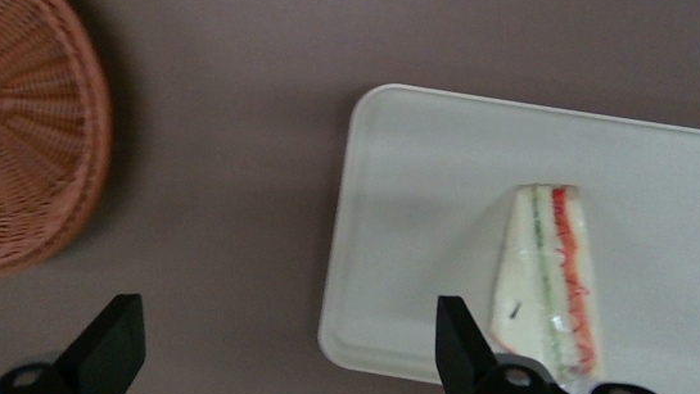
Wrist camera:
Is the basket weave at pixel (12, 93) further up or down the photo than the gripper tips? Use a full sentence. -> In the photo, the basket weave at pixel (12, 93) appears further up.
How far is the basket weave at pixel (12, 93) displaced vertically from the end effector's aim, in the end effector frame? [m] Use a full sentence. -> In the gripper frame, the vertical correction needed to align with the basket weave at pixel (12, 93) is 0.050 meters up.
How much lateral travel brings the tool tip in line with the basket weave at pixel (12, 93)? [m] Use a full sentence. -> Taken left-right from the claw, the basket weave at pixel (12, 93) is located 0.255 meters left.
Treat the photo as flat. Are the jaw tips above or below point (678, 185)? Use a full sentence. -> In the photo, the jaw tips are below point (678, 185).
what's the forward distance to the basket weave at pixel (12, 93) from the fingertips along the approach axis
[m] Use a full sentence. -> Depth-wise, along the approach, the basket weave at pixel (12, 93) lies in front of the fingers by 0.267 meters.
